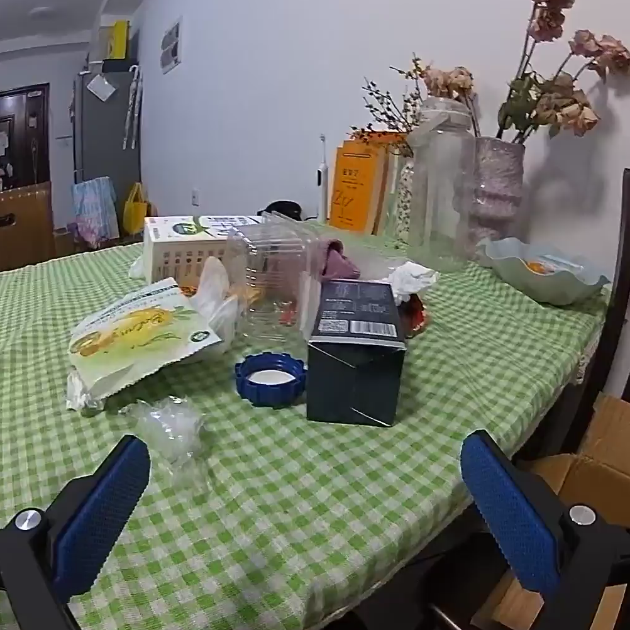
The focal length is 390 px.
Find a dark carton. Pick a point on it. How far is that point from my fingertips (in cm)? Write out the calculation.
Where the fingertips would meet: at (309, 431), depth ≈ 12.9 cm
Dark carton: at (356, 362), depth ≈ 23.6 cm
Forward = object depth - fingertip depth = 23.6 - 12.9 = 10.7 cm
Right of the fingertips ≈ 3.0 cm
Down from the fingertips ≈ -1.3 cm
Distance = √(forward² + right² + down²) = √(10.7² + 3.0² + (-1.3)²) = 11.2 cm
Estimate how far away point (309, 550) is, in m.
0.162
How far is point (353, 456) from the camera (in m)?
0.224
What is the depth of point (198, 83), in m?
1.684
